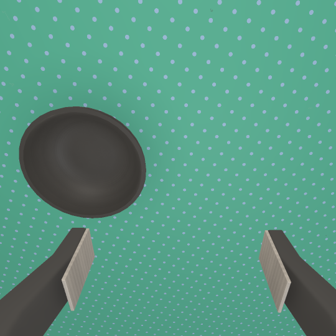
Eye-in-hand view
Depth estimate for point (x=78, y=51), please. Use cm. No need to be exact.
18 cm
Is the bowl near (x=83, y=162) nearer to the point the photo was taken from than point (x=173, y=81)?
No
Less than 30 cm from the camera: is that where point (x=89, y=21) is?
Yes
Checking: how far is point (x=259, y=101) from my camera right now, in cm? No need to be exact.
19 cm
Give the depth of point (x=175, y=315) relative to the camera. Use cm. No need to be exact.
31 cm
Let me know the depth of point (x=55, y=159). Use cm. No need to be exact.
21 cm
